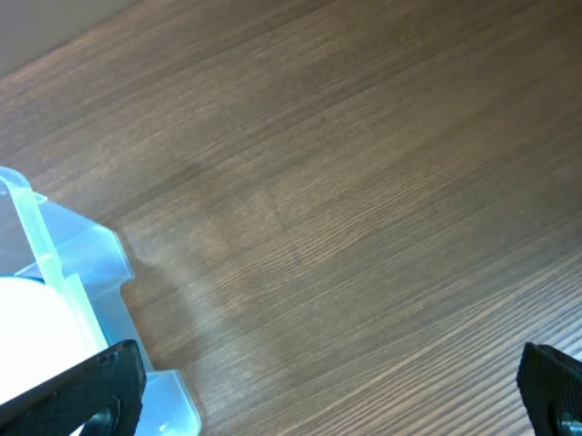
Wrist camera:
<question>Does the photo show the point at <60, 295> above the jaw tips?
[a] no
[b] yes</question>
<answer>[b]</answer>
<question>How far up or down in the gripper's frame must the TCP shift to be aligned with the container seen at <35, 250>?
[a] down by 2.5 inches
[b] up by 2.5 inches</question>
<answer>[a]</answer>
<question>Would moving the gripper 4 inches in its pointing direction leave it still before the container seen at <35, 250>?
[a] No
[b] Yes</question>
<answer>[b]</answer>
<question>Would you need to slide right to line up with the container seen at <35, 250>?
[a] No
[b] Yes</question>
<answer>[a]</answer>
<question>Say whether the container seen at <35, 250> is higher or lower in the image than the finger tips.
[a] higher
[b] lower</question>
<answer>[a]</answer>
